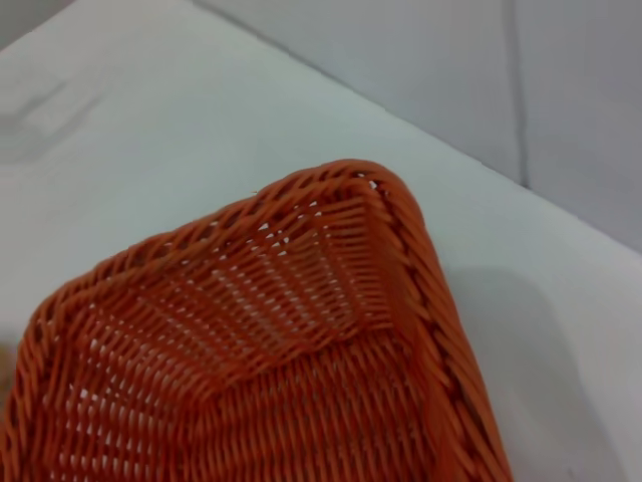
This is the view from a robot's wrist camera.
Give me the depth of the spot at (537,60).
It's about 28.1 centimetres away.

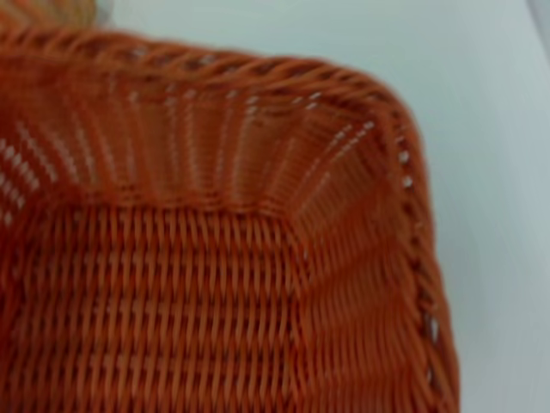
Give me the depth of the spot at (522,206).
It's about 31.2 centimetres away.

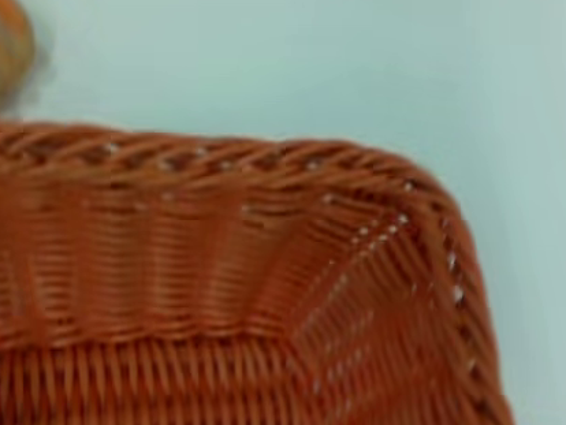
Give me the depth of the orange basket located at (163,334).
It's about 32.6 centimetres away.

